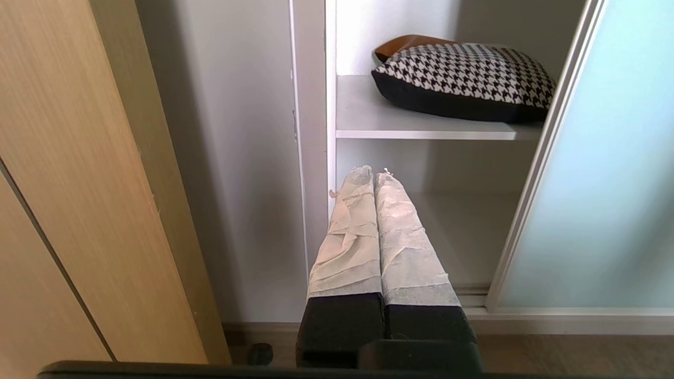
**Is the point at (293,280) further back in the scene than the point at (118,199)? True or false?**
true

**What is the Euclidean distance between the point at (293,280) and the point at (248,243) in cm? Just the number.**
14.0

**Let me know whether the point at (248,243) is farther from the camera than 160 centimetres. True or false?**
false

**If I'm looking through this camera, how far away is the point at (146,111) in cm? Just the number.**
27.5

